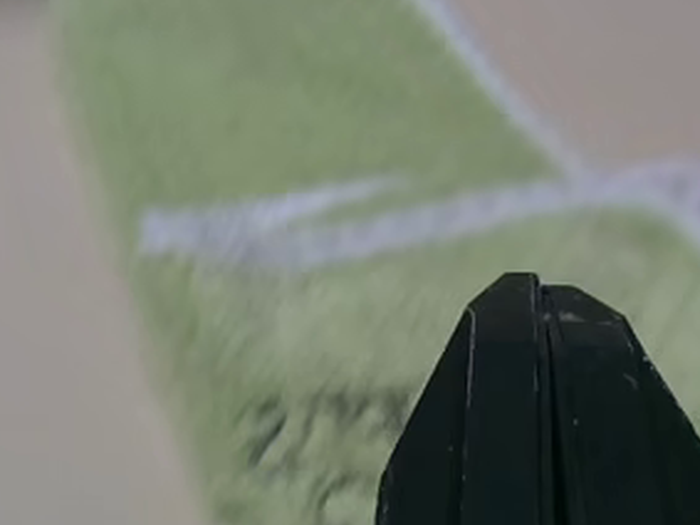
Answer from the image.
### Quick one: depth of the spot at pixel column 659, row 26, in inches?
11.4 in

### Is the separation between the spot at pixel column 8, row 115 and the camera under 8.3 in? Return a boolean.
false

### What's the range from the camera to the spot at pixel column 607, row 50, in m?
0.280 m

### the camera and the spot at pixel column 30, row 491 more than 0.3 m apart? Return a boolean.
false

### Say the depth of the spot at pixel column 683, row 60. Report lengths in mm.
276 mm

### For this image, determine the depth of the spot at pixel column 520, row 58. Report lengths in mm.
278 mm

